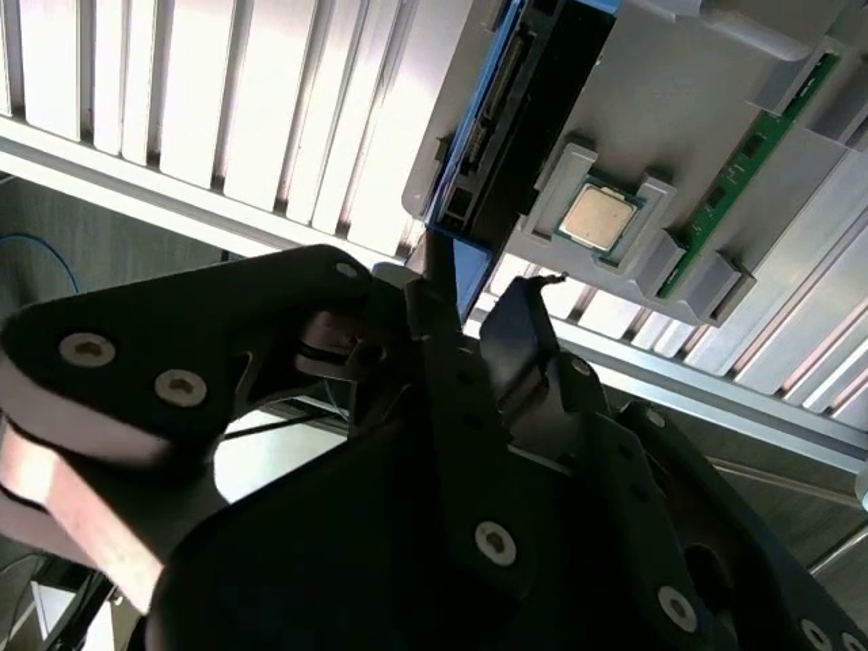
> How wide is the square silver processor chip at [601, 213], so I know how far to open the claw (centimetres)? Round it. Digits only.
3
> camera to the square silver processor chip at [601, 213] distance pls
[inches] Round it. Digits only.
11
